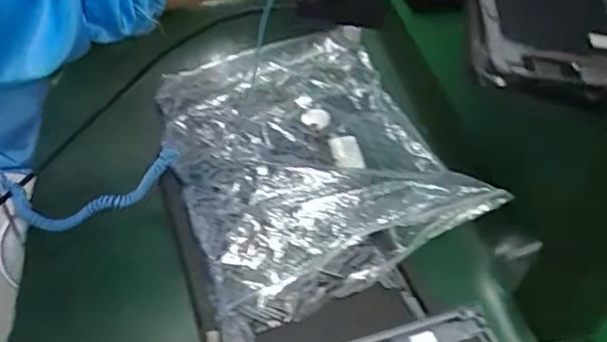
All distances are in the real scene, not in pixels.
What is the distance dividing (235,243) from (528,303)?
0.21 meters

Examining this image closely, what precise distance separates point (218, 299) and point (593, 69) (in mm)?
295

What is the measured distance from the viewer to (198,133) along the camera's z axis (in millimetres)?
489

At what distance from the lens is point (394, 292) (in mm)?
409

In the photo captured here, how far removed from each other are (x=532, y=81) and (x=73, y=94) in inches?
19.02

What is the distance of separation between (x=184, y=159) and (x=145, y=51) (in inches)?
6.00

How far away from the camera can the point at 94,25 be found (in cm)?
36.2

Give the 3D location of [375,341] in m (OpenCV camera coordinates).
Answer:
(0.035, 0.084, 0.286)

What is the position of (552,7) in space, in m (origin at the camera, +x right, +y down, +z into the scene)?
(0.248, -0.163, 0.578)

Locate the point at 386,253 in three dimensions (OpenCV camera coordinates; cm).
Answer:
(6.0, 6.0, 42.3)

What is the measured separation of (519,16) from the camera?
607 millimetres

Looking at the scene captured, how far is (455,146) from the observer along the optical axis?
545mm

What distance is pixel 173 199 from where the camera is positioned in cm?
45.1

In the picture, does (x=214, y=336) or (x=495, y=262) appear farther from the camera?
(x=495, y=262)

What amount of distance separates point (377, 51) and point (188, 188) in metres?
0.24

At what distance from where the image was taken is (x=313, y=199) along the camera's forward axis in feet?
1.41

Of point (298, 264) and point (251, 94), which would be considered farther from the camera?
point (251, 94)

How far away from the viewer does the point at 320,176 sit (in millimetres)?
446

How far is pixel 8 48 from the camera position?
0.31 meters

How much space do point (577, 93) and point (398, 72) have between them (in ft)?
0.73

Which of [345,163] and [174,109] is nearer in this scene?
[345,163]

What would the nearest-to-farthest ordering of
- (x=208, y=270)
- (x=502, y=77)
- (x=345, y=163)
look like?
(x=502, y=77), (x=208, y=270), (x=345, y=163)

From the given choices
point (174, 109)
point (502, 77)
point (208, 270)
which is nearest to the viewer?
point (502, 77)
